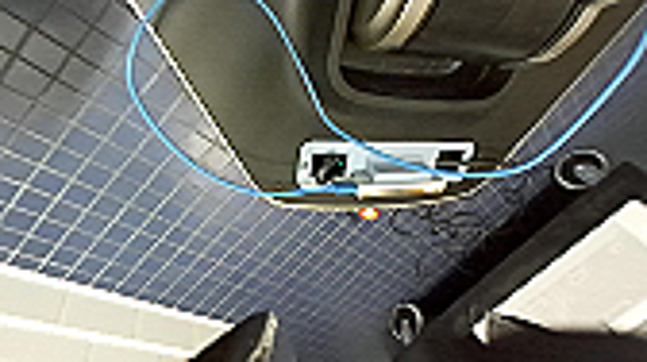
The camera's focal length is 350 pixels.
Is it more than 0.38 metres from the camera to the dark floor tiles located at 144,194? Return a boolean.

true

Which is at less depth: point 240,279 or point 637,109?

point 240,279

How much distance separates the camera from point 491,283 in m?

0.999 metres

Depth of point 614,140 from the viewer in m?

1.081 metres

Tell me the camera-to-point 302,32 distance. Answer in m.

0.295 metres

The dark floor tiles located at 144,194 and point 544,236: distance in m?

1.021 metres

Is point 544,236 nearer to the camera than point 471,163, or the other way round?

point 471,163

